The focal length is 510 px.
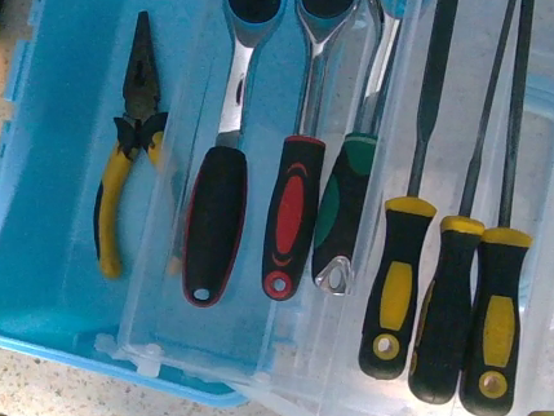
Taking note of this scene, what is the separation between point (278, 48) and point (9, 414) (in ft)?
0.889

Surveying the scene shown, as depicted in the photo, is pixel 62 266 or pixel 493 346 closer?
pixel 493 346

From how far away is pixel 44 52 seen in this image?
0.856 ft

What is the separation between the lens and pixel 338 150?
21.7cm

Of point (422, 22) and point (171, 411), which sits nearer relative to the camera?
point (422, 22)

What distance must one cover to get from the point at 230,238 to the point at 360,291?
0.187 ft

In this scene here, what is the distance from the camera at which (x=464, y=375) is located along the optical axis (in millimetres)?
160

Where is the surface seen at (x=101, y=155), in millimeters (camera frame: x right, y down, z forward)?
(-109, -32, 312)

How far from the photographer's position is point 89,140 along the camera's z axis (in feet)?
1.025

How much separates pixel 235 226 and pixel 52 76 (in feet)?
0.465

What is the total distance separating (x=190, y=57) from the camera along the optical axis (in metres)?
0.313

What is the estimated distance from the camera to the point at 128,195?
307 millimetres

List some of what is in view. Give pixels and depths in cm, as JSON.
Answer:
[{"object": "pale-blue tool box", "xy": [38, 312], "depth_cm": 27.7}]

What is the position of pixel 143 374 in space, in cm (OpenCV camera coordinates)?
(-5.4, 6.8, 20.0)

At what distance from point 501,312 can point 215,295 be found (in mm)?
107

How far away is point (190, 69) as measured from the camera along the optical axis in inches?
12.29

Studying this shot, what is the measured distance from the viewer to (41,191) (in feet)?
0.908

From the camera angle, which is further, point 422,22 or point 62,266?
point 62,266
